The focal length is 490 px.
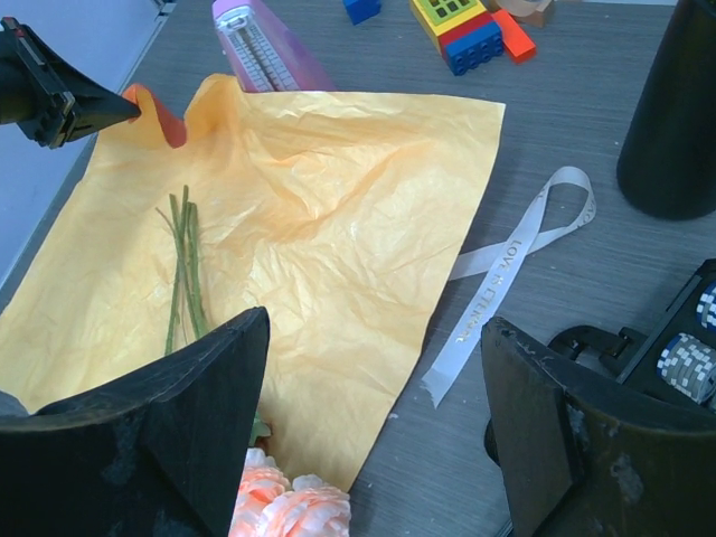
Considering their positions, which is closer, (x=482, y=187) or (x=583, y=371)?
(x=583, y=371)

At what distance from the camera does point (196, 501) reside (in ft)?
0.312

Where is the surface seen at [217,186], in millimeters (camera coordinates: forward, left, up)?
(623, 177, 104)

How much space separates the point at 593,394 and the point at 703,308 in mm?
334

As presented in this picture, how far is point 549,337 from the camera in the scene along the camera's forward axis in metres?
0.425

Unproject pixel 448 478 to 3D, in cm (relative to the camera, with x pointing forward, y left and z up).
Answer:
(41.1, -7.8, -18.0)

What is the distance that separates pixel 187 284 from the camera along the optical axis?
22.68 inches

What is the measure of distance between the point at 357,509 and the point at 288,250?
0.839 ft

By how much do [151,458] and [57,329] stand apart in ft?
2.128

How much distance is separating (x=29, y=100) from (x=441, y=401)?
467 mm

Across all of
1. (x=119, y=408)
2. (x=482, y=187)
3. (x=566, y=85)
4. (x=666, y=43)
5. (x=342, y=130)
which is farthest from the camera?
(x=566, y=85)

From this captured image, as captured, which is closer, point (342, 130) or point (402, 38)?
point (342, 130)

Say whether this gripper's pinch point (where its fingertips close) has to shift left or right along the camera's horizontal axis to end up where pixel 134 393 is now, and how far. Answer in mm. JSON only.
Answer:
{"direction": "left", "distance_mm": 43}

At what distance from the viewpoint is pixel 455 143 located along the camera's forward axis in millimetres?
416

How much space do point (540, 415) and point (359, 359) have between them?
382mm

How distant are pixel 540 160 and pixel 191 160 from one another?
0.441 meters

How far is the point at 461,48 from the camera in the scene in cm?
54.1

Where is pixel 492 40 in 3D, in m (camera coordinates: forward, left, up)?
(0.538, -0.153, 0.258)

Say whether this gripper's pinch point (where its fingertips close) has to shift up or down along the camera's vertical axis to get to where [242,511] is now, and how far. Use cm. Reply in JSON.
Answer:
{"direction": "down", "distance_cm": 16.3}

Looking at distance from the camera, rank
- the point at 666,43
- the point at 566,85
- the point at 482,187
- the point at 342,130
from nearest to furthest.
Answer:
the point at 666,43 → the point at 482,187 → the point at 342,130 → the point at 566,85

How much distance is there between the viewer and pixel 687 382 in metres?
0.326

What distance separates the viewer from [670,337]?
0.347 metres

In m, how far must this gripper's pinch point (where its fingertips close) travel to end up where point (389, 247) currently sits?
0.298

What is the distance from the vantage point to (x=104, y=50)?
0.812 meters

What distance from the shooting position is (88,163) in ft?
2.497

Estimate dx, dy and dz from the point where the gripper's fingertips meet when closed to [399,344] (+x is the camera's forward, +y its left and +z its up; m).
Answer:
(0.304, -0.035, -0.053)

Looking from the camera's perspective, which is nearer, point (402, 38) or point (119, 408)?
point (119, 408)
